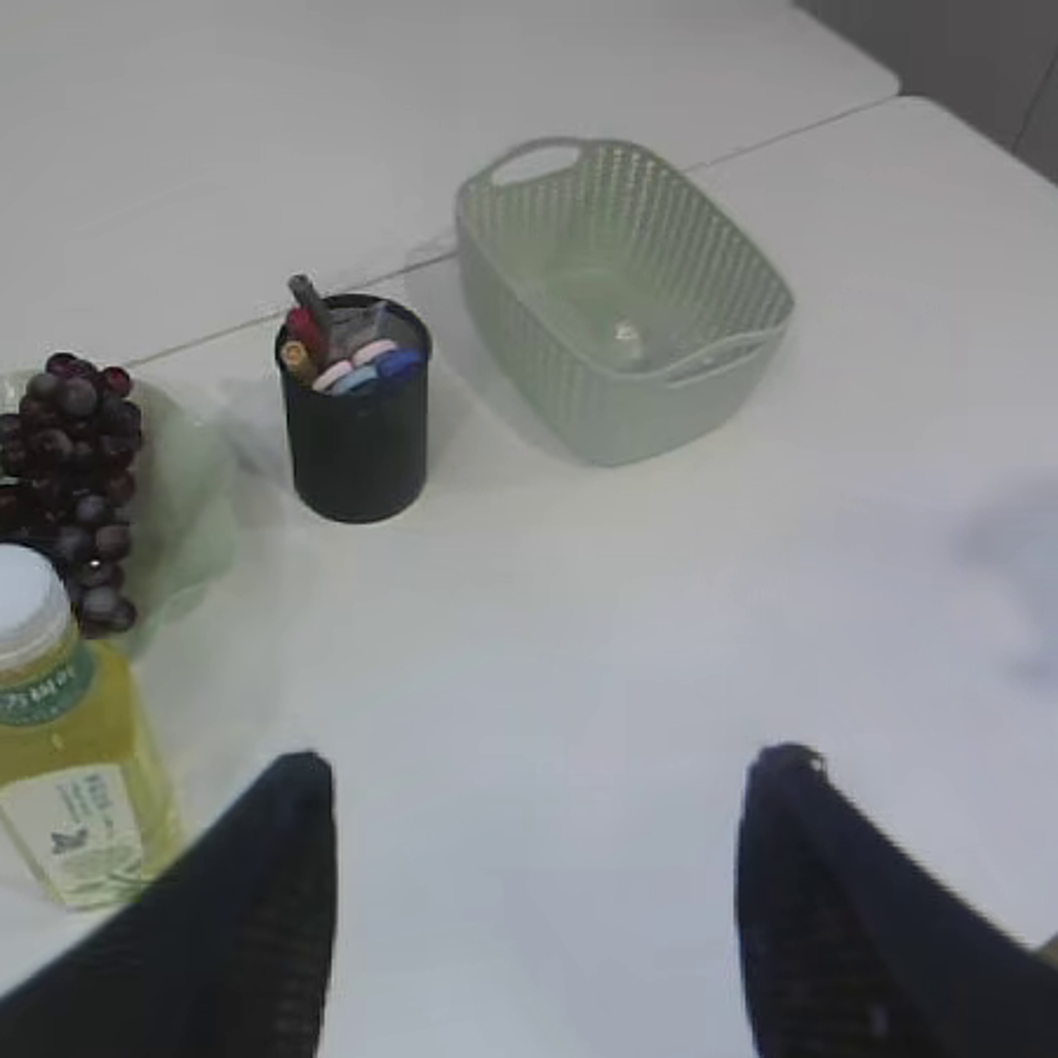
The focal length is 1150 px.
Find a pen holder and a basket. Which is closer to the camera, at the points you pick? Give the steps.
Pen holder: pixel (358, 445), depth ≈ 61.8 cm
Basket: pixel (624, 304), depth ≈ 80.5 cm
Comparison: 61.8 < 80.5
Closer to the camera: pen holder
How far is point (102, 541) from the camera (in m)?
0.571
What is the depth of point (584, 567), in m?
0.662
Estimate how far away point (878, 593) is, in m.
0.663
